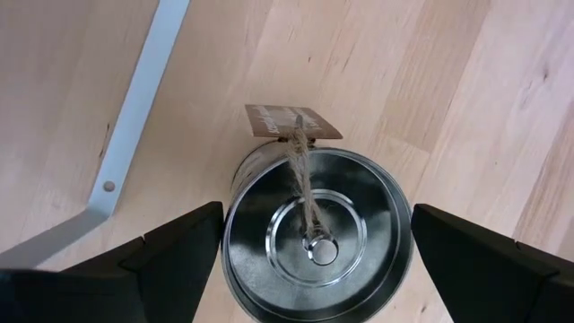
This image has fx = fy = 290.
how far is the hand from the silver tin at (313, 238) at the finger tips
0.4 in.
